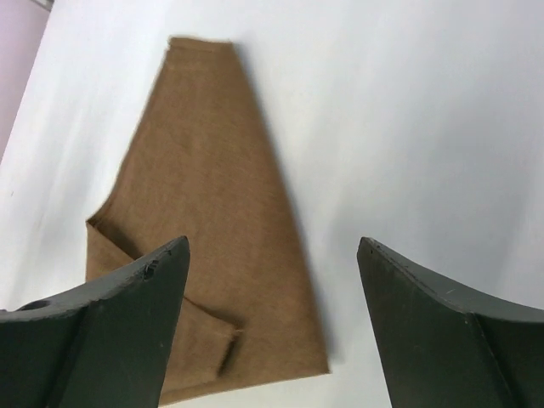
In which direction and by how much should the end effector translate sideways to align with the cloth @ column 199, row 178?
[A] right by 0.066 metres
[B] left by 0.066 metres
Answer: B
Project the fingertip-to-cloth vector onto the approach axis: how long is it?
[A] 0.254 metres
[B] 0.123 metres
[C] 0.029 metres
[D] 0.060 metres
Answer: B
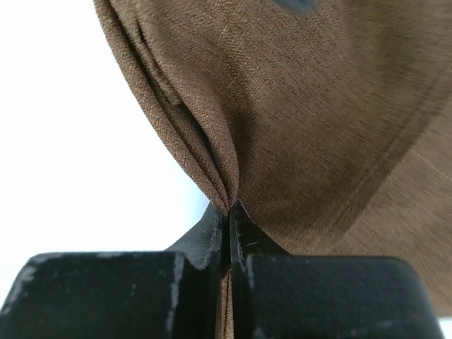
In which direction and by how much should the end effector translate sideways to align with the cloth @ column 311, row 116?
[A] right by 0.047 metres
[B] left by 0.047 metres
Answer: A
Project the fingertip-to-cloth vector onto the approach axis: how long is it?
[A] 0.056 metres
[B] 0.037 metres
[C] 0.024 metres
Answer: B
